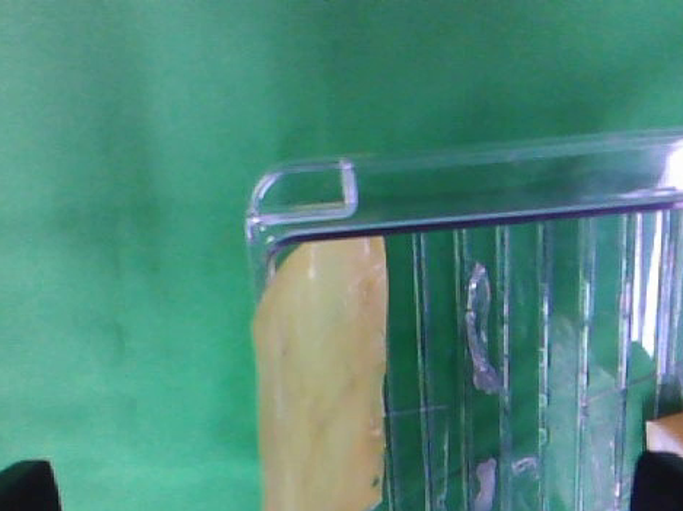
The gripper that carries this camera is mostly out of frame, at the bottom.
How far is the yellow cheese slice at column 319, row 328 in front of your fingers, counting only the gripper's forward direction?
5.2 centimeters.
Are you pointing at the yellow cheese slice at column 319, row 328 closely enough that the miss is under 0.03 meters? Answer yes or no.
Yes.
